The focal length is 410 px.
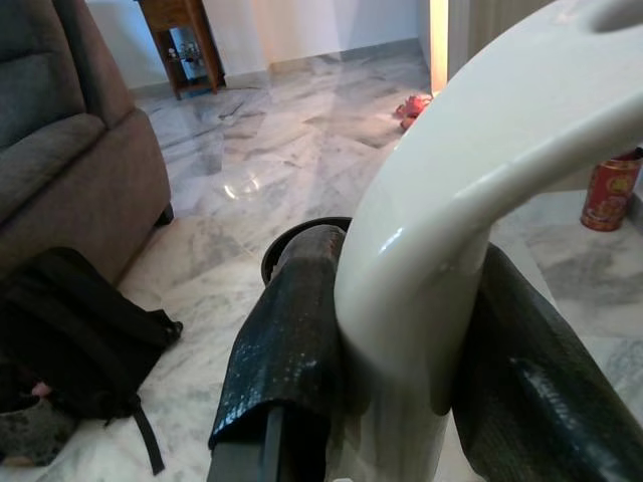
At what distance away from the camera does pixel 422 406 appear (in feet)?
0.22

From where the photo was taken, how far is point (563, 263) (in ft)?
3.53

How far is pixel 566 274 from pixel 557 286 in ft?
0.17

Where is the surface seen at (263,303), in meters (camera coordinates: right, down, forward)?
(-0.010, 0.012, 0.069)

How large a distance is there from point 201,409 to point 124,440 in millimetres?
183

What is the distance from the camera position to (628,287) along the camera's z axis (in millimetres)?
979

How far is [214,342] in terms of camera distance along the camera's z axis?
1096 mm

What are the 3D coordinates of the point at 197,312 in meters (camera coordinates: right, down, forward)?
(-0.362, 0.228, 1.201)

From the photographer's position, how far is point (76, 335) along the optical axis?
0.92 meters

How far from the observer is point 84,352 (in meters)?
0.93

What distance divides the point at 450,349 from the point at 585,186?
148.1 cm

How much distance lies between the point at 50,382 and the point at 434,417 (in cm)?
106.0

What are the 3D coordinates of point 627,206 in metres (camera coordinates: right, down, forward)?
(0.852, -0.080, 1.127)

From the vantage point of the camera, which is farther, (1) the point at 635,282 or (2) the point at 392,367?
(1) the point at 635,282

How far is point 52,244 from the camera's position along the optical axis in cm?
98.2

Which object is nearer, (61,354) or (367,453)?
(367,453)

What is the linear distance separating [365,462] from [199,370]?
1048 millimetres

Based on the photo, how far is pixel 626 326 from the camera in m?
0.91

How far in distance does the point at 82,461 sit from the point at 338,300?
1.12m

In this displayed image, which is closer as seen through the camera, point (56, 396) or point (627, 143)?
point (627, 143)

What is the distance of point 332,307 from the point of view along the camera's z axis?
0.06m
